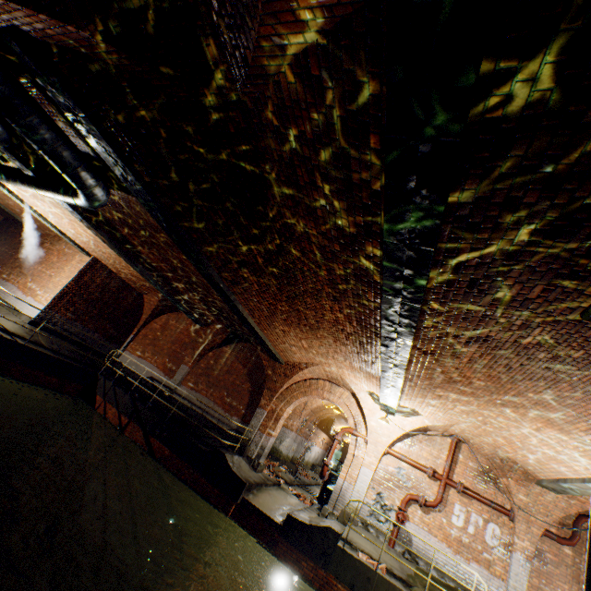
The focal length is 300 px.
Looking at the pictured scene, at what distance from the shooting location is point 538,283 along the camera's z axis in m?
3.41

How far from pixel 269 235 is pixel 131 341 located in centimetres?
1550

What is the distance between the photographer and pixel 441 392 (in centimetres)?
770

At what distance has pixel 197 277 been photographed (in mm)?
10125

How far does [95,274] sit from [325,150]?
1551cm

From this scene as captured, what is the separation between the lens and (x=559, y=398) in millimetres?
5391

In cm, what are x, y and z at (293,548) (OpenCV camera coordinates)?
(-7, 769, 897)

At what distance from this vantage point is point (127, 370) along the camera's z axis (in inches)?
645

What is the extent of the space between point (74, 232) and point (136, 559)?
12.7 metres

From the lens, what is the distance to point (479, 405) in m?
7.50

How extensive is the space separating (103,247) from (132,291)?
3.97 meters

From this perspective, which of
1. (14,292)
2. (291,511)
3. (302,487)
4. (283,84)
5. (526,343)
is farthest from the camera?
(302,487)

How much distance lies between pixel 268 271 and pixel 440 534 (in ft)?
35.4

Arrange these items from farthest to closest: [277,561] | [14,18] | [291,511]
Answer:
[291,511] → [277,561] → [14,18]

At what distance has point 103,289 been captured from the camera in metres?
15.4

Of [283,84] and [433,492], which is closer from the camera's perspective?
[283,84]

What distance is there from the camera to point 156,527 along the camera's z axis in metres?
10.1

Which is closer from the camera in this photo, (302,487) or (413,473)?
(413,473)

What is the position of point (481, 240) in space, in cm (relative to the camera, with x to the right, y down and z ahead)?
(195, -58, 310)

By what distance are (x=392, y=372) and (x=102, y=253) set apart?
45.6ft

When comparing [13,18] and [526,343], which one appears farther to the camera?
[526,343]

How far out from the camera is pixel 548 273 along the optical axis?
10.6 feet

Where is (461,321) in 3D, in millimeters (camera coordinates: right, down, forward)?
(2553, 405, 4551)
